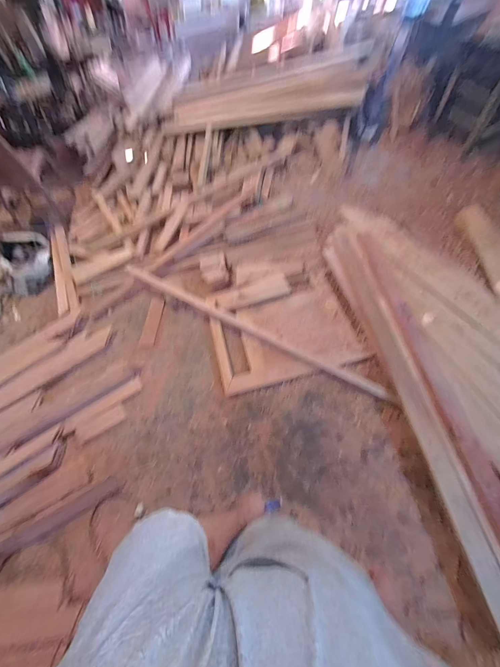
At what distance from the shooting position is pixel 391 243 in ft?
6.228

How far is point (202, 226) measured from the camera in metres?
2.183

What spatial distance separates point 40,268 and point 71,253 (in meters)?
0.256

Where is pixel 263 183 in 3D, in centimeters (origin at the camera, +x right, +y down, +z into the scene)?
(12.6, -139.2, 238.8)

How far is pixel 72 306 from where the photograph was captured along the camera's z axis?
1.939 metres

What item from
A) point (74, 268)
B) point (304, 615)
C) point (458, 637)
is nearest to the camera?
point (304, 615)

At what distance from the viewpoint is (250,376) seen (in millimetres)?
1580

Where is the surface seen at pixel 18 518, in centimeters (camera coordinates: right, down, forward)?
(-113.5, 90.7, 126.4)

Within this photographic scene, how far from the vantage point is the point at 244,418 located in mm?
1472

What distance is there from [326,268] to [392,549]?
64.27 inches

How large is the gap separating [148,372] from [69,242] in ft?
5.029

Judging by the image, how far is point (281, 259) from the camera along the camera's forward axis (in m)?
2.006

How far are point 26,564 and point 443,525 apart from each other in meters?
1.912

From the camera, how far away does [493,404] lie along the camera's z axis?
1333 mm

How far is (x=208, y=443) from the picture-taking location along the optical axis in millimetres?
1428

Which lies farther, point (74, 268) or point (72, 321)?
point (74, 268)

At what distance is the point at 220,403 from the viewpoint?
1520 mm

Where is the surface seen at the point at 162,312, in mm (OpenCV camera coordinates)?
(-637, -154, 1874)

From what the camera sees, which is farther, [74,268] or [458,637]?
[74,268]

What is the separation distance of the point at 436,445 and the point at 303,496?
2.329 feet

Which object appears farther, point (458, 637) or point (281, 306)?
point (281, 306)

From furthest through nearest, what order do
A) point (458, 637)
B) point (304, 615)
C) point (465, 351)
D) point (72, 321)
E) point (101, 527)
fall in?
1. point (72, 321)
2. point (465, 351)
3. point (101, 527)
4. point (458, 637)
5. point (304, 615)

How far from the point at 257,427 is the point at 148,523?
1185 mm
